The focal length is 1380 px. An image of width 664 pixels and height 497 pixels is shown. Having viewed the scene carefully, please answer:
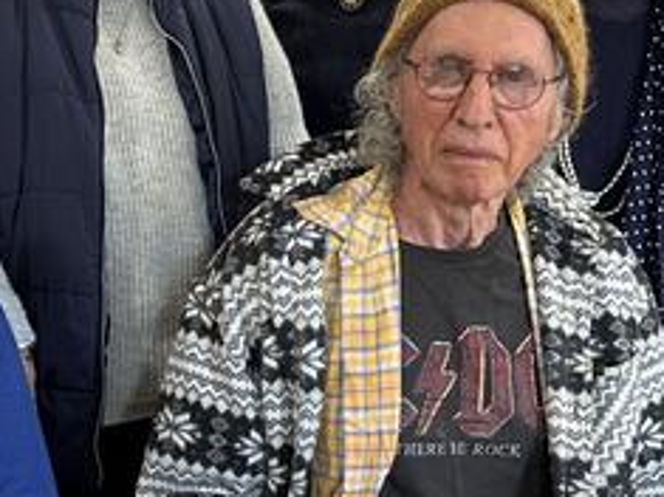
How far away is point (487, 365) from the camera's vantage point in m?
1.55

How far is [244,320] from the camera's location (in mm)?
1507

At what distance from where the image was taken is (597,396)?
5.13ft

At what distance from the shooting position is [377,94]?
161cm

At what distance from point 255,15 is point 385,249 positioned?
1.38ft

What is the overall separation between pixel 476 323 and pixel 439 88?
26 centimetres

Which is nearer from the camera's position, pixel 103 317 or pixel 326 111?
pixel 103 317

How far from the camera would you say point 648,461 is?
1606 millimetres

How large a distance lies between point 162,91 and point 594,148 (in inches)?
22.2

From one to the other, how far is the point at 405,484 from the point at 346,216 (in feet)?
0.98

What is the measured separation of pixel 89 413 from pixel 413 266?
16.7 inches

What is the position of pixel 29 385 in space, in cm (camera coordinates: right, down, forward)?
(-33, 15, 149)

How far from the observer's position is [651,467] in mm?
1607

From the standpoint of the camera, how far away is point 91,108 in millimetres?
1592

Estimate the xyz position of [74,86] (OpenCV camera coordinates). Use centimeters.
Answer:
(-30, -19, 158)

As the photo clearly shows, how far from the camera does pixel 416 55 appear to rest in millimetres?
1536

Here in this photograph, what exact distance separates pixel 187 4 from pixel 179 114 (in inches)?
5.6

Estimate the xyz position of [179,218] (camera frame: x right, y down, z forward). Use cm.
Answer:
(-18, -4, 165)

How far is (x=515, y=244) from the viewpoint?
1.60 metres

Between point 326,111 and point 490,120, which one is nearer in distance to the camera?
point 490,120
